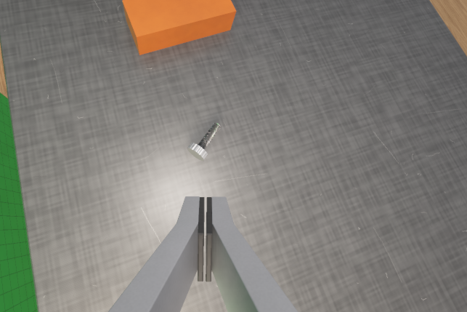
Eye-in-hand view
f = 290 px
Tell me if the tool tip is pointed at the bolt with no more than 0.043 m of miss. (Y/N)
Y
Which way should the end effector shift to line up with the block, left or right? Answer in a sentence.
For the block, it's left.
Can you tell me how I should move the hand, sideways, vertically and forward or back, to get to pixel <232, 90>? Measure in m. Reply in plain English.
Estimate: 0.033 m to the right, 0.019 m up and 0.247 m forward.
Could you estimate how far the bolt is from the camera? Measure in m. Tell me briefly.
Close to 0.326 m.
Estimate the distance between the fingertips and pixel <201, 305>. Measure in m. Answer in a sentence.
It's 0.202 m.
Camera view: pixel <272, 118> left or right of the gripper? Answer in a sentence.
Pretty sure it's right.
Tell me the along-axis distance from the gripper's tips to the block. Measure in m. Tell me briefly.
0.254 m forward.
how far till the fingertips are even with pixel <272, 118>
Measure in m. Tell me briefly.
0.232 m ahead.
